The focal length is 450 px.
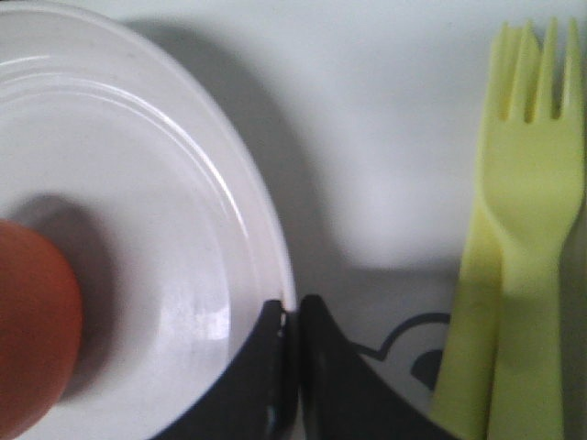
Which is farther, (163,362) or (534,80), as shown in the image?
(163,362)

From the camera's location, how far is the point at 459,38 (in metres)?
0.135

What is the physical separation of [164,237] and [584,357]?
119 millimetres

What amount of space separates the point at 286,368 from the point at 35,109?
0.428ft

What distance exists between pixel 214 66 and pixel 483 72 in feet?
0.299

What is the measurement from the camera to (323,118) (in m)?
0.148

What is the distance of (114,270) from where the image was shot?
15.1cm

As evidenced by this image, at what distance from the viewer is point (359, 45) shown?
0.147 m

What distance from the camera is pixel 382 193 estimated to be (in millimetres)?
137

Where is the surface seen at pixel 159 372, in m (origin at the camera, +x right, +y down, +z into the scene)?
(-0.042, 0.052, 0.144)

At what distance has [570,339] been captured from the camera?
10.8 cm

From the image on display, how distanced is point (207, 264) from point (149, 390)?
0.045m

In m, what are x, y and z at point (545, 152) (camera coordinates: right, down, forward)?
(0.064, -0.014, 0.115)

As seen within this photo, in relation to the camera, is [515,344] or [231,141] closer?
[515,344]

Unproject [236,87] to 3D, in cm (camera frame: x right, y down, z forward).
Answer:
(-1.9, -4.3, 16.1)

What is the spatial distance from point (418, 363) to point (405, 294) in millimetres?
19

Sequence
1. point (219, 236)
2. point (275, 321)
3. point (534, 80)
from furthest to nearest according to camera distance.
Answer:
point (219, 236)
point (534, 80)
point (275, 321)

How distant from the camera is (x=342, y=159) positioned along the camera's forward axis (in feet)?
0.470

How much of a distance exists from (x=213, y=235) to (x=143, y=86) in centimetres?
5.3

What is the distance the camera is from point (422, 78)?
13.8cm

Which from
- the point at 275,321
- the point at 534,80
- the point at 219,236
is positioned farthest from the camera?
the point at 219,236

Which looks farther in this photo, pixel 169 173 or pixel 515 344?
pixel 169 173

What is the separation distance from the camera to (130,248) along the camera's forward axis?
0.490 feet
